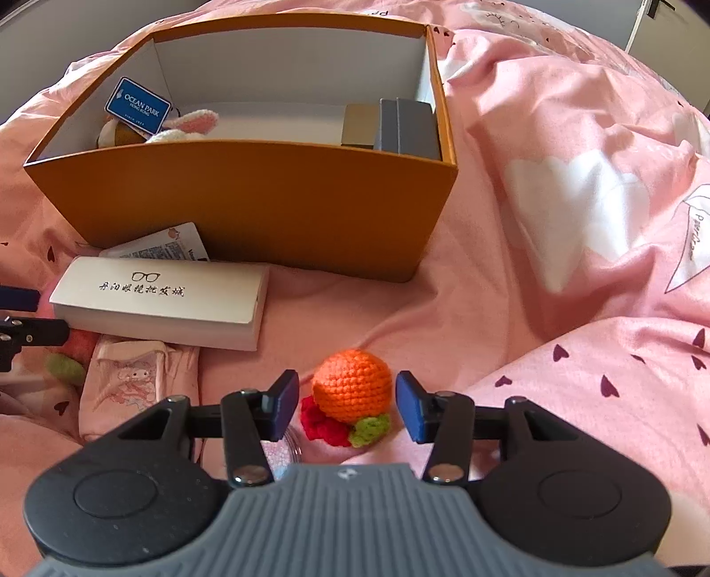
(1) In this picture, how far from the camera is the surface at (395, 319)? Report lengths in centimeters.
Solution: 20.2
(2) What's the camera's distance to the surface at (186, 200)? Report lengths in centimeters.
Solution: 18.2
(3) camera to the surface at (91, 300) distance pls
Report lengths in centimeters.
Solution: 17.1
(4) how far is the surface at (91, 300) from the surface at (395, 319) in real life
Report lengths in centimeters.
Solution: 20.0
(5) Range to the surface at (435, 82)? Report lengths in centimeters.
Solution: 18.6
(6) How far is the surface at (186, 200) away from the surface at (435, 82)? Report lengths in centimeters.
Solution: 18.1
